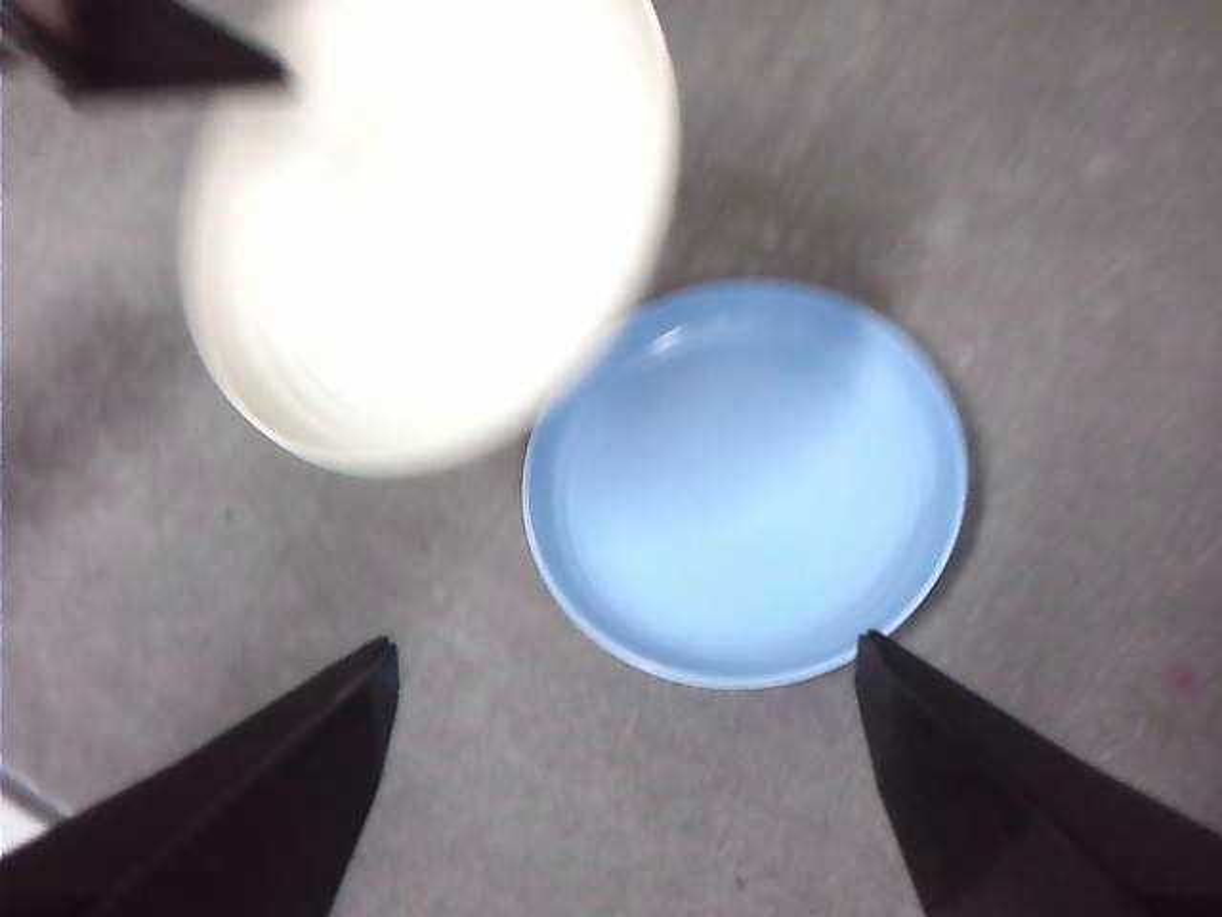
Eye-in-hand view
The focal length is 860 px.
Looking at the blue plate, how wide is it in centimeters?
~19.5 centimeters.
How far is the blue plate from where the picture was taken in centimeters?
~41.0 centimeters.
